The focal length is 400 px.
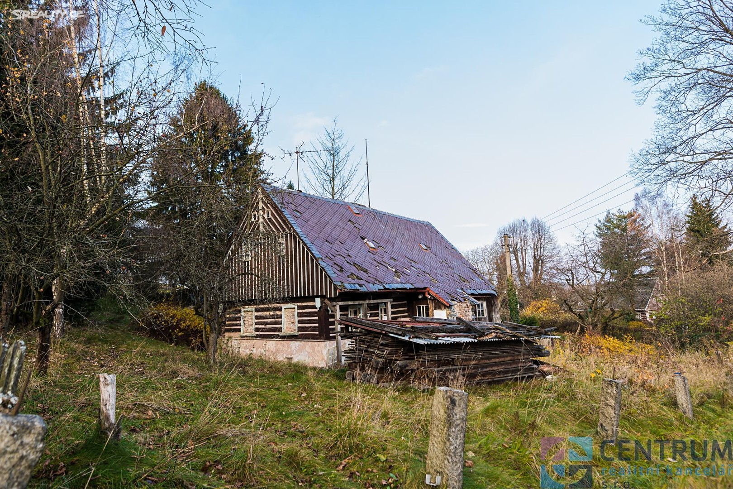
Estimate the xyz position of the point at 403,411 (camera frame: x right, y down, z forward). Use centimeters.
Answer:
(63, 286, 686)

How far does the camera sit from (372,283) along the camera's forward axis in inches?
565

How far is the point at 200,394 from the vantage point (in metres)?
7.61

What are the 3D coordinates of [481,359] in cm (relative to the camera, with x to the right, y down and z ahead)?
(301, 301, 1048)

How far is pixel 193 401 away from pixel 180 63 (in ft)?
18.0

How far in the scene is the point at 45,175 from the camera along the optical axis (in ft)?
21.0

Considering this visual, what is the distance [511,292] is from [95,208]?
25831 millimetres

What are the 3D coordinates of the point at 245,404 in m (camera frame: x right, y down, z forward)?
(-2.17, 2.85, 7.15)

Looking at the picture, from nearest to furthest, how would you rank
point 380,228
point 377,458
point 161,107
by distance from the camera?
point 377,458, point 161,107, point 380,228

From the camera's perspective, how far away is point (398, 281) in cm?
1570

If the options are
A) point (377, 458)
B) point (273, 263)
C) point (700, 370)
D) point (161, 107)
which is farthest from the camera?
point (273, 263)

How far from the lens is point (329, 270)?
13430 mm

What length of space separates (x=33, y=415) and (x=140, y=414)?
14.5 ft

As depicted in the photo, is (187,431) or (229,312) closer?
(187,431)

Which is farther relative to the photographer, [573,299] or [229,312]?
[573,299]

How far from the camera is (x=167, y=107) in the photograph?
6.64 meters

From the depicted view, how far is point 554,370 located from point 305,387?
7520mm

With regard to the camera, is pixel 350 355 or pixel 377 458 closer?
pixel 377 458

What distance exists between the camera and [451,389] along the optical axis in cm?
392

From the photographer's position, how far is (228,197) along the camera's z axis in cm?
911

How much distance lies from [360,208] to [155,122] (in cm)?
1548

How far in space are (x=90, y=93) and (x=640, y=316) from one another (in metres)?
43.3

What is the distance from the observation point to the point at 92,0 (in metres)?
4.73
